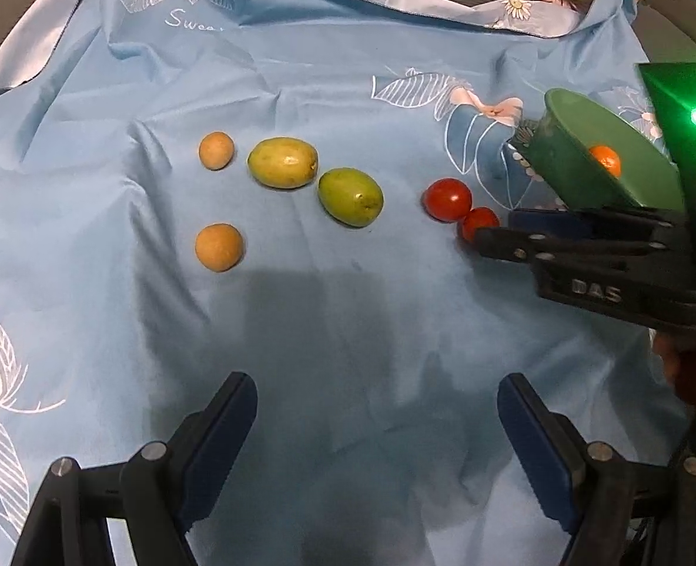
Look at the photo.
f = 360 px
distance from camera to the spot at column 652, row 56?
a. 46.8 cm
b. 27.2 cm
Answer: a
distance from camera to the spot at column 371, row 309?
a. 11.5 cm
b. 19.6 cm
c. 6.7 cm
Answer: b
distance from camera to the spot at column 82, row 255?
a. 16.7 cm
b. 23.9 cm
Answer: a
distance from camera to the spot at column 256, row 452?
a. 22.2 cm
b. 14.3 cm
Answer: b
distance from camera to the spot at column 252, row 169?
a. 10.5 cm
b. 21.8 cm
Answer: b
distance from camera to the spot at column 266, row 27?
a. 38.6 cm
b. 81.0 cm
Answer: a
